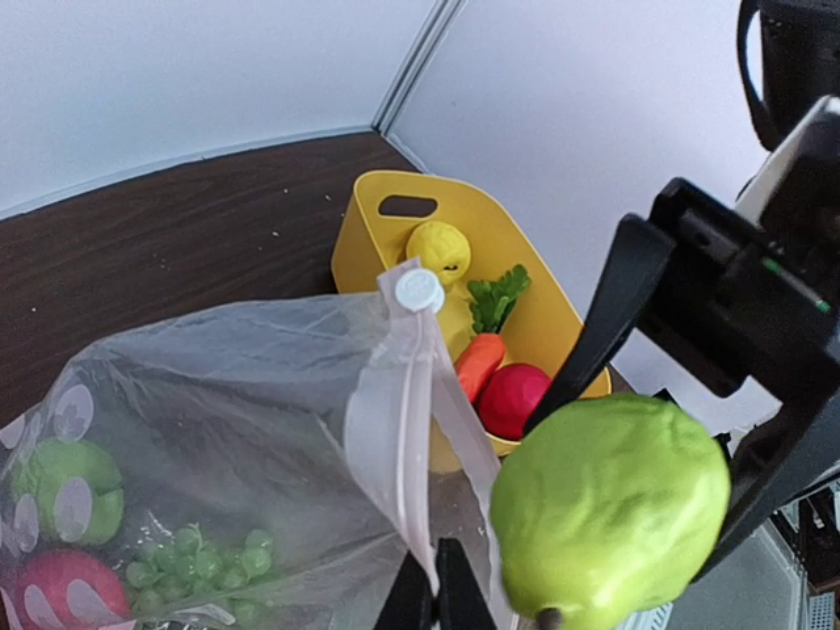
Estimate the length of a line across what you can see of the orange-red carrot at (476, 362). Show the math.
Real size ≈ 3.9 cm
Edges: (462, 353), (492, 373)
Apparent size = √((492 − 462)² + (373 − 353)²) = 36 px
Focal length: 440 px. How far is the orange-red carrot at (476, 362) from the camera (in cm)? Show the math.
Distance from the camera = focal length × real size / apparent size = 440 × 3.9 / 36 = 47.7 cm
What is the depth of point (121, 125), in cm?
38.0
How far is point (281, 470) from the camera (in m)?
0.26
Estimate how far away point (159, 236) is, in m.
0.40
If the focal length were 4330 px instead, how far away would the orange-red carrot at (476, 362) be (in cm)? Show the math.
Distance from the camera = focal length × real size / apparent size = 4330 × 3.9 / 36 = 469.1 cm
